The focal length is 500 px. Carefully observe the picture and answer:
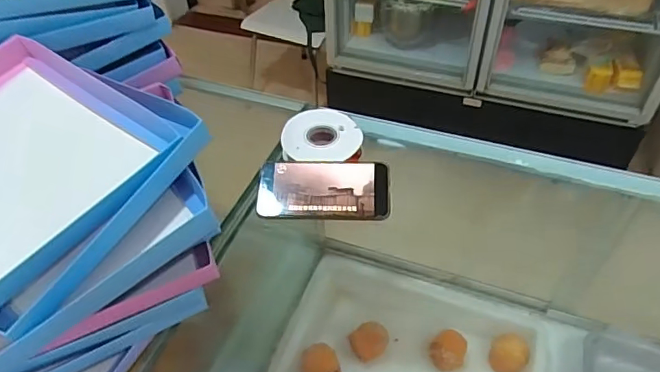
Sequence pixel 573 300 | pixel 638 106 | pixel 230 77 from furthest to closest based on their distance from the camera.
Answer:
pixel 230 77 > pixel 638 106 > pixel 573 300

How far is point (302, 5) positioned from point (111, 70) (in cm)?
179.5

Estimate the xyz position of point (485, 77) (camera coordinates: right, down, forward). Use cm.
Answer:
(54.6, -38.0, 176.7)

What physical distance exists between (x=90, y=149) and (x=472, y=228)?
4.454ft

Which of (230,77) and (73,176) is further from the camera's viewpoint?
(230,77)

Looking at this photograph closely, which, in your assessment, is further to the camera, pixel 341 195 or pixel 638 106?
pixel 638 106

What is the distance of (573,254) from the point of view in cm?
151.5

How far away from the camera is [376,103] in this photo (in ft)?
6.679

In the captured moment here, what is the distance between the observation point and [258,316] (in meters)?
0.827

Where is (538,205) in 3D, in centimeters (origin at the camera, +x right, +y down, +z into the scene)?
(65.2, 6.1, 156.9)

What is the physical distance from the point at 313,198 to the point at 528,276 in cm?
121.3

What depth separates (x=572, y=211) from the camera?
4.928ft

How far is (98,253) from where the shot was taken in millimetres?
404

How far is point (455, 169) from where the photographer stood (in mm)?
1695

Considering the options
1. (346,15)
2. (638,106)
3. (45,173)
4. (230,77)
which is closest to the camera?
(45,173)

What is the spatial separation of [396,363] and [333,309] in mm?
139

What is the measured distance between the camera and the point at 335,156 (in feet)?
2.119

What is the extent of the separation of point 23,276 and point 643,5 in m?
1.781

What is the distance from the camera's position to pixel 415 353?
0.821 meters

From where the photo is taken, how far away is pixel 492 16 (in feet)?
5.297

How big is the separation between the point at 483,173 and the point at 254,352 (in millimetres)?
1096

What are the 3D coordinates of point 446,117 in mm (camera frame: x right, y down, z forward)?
(455, -268, 1953)

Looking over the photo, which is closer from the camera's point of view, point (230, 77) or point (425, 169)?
point (425, 169)
